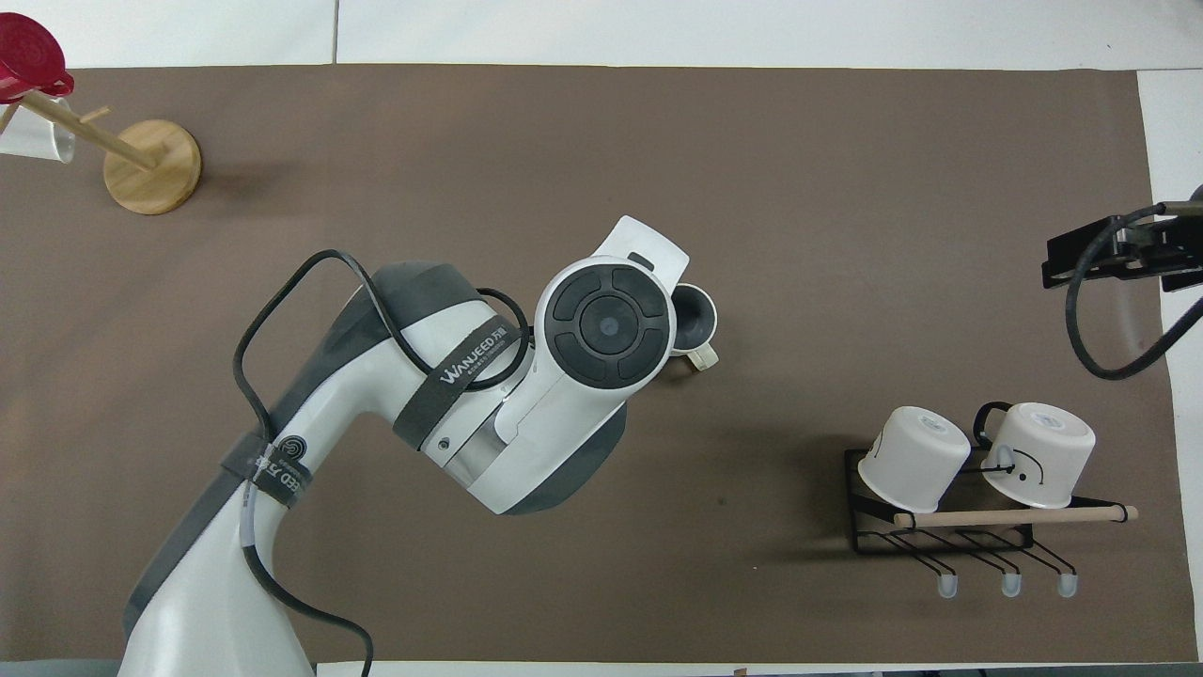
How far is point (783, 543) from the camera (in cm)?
83.2
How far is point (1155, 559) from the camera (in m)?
0.82
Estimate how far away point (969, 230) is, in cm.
87.6
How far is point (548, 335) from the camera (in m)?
0.34
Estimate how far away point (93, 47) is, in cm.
91.8
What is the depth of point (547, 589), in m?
0.82
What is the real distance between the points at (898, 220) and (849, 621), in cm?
53.0
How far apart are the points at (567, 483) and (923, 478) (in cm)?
48.5
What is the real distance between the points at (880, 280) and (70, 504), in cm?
110.3
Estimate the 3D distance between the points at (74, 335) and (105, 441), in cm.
14.7
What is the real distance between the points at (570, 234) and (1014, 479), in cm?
60.6
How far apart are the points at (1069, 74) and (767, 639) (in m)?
0.87
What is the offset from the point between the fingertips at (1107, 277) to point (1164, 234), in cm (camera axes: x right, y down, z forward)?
-3.9, -1.8, -9.6
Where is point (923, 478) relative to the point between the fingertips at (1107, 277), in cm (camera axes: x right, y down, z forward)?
-4.5, 19.8, 19.6
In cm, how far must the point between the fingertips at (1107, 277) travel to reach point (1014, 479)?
30.8
